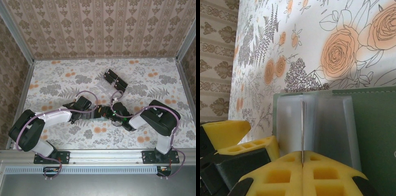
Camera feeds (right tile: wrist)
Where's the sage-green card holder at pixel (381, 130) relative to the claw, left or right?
Confirmed: right.
